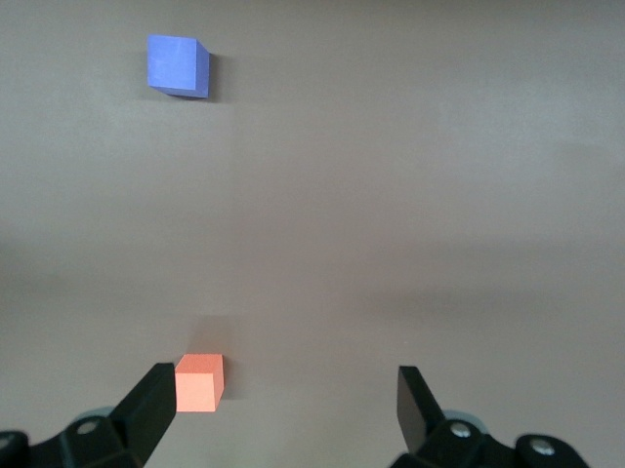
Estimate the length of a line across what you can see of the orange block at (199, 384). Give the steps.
Physical size ≈ 8.4 cm
Edges: (199, 354), (199, 411)
Size in the image = 411 − 354 = 57 px
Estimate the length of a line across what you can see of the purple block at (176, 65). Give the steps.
Physical size ≈ 7.6 cm
Edges: (148, 64), (209, 68)
Size in the image = √((209 − 148)² + (68 − 64)²) = 61 px
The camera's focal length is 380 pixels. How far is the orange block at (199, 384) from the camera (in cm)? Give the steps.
Distance = focal length × physical size ÷ size in the image = 380 × 8.4 ÷ 57 = 56.0 cm
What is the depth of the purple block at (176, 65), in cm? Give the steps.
Distance = focal length × physical size ÷ size in the image = 380 × 7.6 ÷ 61 = 47.3 cm
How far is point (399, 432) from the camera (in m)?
0.634
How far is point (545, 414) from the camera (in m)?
0.634
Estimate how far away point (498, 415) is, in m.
0.632
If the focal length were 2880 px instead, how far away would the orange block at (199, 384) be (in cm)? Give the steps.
Distance = focal length × physical size ÷ size in the image = 2880 × 8.4 ÷ 57 = 424.4 cm
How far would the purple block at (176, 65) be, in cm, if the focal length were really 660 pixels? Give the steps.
Distance = focal length × physical size ÷ size in the image = 660 × 7.6 ÷ 61 = 82.2 cm
